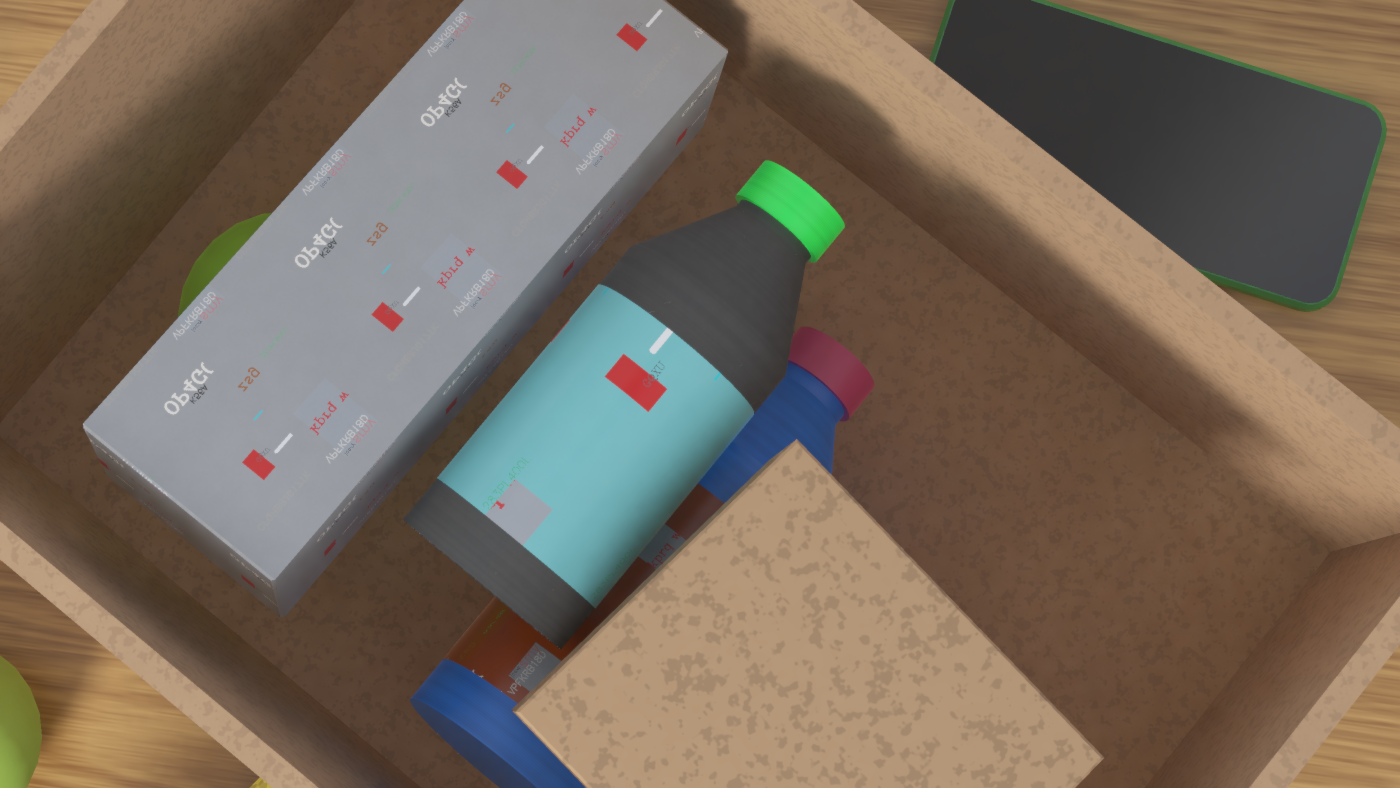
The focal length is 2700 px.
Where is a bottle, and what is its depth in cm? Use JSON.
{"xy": [629, 406], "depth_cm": 73.9}
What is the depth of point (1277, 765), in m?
0.70
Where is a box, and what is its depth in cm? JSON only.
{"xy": [798, 665], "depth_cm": 71.0}
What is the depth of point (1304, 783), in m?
0.87
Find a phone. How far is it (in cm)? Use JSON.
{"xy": [1181, 140], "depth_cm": 88.6}
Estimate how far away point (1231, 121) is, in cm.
88.6
